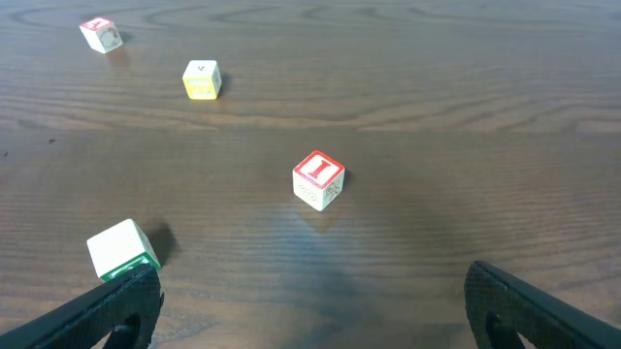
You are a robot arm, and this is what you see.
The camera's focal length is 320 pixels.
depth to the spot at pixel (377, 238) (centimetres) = 23.9
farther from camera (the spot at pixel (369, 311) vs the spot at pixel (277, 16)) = spot at pixel (277, 16)
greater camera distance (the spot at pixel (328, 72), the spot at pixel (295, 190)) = spot at pixel (328, 72)
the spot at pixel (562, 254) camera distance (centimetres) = 23.1
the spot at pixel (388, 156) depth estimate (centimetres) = 29.3
